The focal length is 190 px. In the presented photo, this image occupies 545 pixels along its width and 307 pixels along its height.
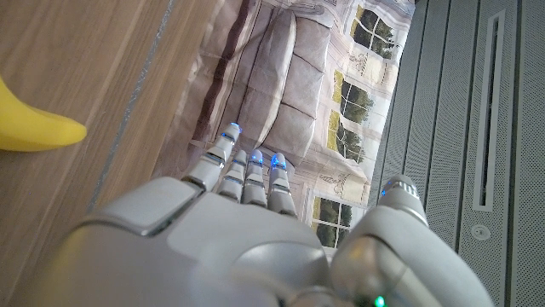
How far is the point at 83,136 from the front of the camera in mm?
219

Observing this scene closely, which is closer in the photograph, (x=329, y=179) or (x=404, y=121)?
(x=329, y=179)

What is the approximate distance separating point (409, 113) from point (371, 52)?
40.13 inches

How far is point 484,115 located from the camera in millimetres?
1140

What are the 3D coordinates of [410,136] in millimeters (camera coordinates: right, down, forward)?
(1099, -176, 1559)

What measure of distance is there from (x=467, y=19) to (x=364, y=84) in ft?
4.359

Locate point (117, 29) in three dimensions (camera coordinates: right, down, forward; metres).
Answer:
(-0.213, -0.162, 0.256)

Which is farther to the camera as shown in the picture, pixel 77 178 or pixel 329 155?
pixel 329 155

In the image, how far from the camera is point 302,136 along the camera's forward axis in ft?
2.185

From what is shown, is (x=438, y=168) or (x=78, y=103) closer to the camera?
(x=78, y=103)

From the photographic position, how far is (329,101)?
0.748 m

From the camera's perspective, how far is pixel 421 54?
67.14 inches

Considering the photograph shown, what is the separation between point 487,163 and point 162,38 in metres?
1.578

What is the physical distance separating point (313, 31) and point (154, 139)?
2.175 feet

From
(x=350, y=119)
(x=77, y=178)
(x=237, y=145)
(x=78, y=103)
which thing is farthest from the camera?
(x=350, y=119)

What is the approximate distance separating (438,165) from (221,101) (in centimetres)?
145.6

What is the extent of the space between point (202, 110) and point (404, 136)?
166.0 centimetres

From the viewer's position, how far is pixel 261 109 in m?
0.627

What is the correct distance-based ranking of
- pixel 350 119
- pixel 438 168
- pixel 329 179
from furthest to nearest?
pixel 438 168, pixel 350 119, pixel 329 179

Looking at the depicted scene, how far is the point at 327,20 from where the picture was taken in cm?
77.1

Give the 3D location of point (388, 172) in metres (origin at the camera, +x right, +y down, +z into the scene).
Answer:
(0.973, 0.099, 1.641)

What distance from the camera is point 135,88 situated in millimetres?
344

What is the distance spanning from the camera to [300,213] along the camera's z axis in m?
0.715
